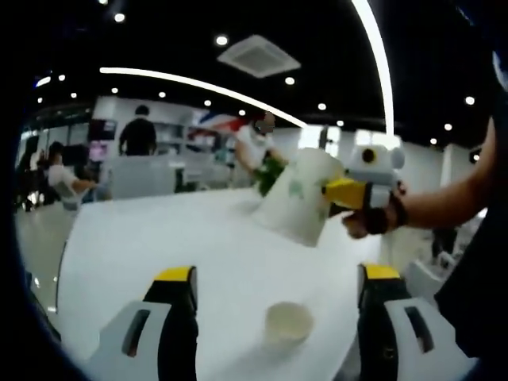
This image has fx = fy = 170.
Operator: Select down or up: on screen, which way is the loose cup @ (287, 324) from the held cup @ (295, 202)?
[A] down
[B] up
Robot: [A]
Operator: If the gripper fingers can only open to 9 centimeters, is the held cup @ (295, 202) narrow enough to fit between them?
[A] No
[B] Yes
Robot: [B]
